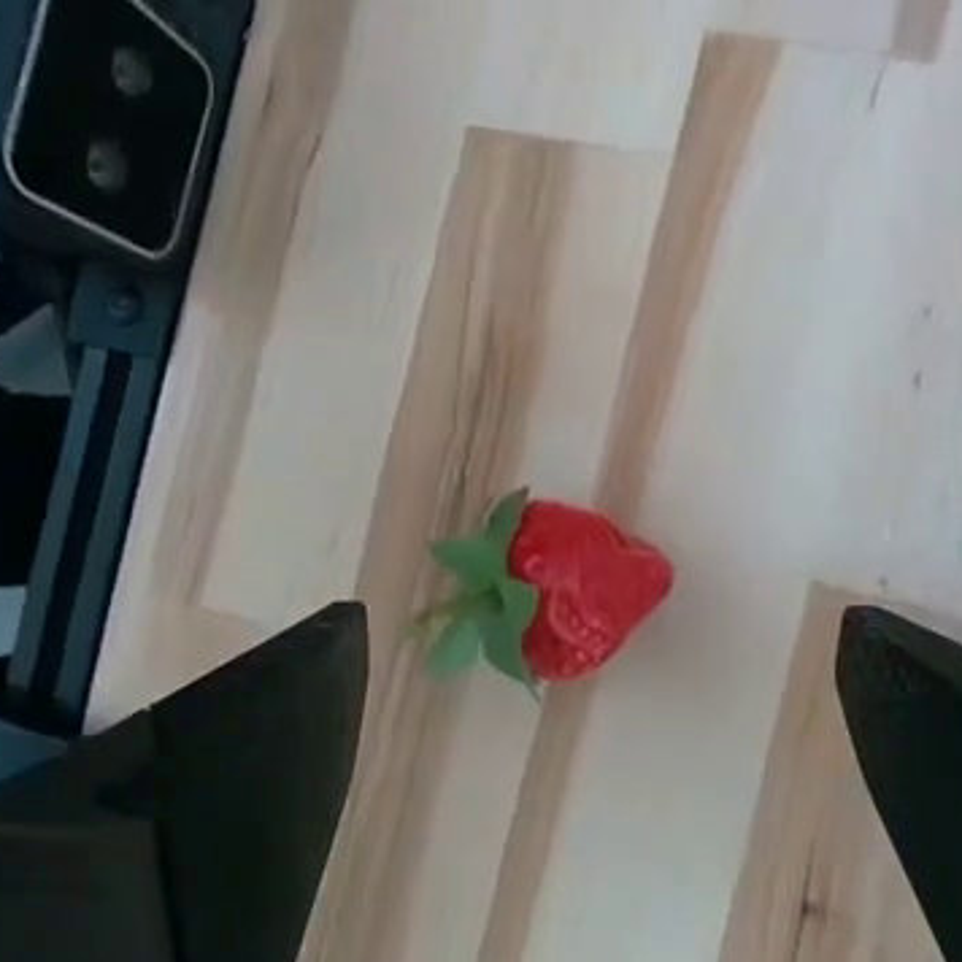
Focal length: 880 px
**Question:** Which edge should a side-to-side scan start from, left or right, if the red strawberry at pixel [574, 595] is meant to come ahead of the black mount at pixel [93, 112]?
1: right 2: left
**Answer:** 1

**Question:** Suppose a light puff of air blows the black mount at pixel [93, 112] slightly toward the camera's right. Do the black mount at pixel [93, 112] and the red strawberry at pixel [574, 595] end up closer together or further apart?
1: further apart 2: closer together
**Answer:** 2

